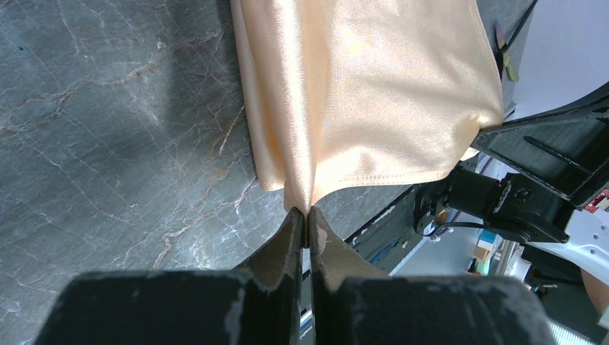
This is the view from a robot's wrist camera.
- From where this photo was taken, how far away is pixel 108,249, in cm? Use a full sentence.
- Looking through the camera, pixel 108,249 is about 15.9 centimetres away.
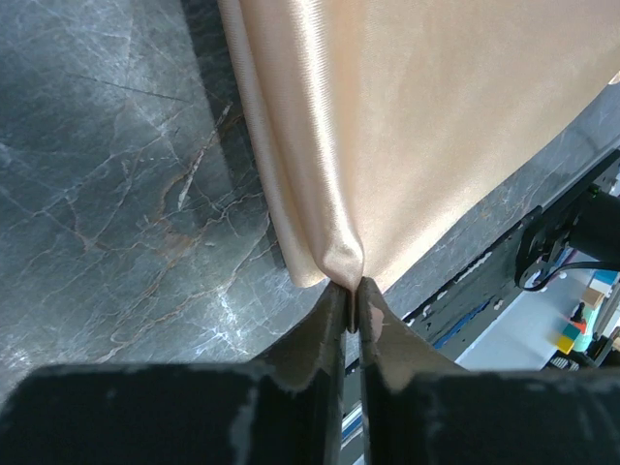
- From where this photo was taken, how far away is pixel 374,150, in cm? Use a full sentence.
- Looking through the camera, pixel 374,150 is about 15.4 centimetres away.
